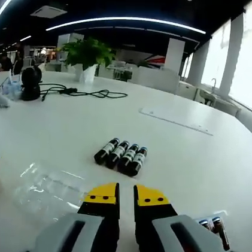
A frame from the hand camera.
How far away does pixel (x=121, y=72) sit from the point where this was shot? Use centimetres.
407.7 centimetres
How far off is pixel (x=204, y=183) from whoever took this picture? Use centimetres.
19.2 centimetres
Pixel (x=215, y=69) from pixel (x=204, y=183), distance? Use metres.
3.768 metres
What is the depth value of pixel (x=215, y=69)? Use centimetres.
261.3 centimetres
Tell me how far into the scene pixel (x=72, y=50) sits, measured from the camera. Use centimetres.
61.3 centimetres
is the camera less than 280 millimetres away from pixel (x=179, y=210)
yes
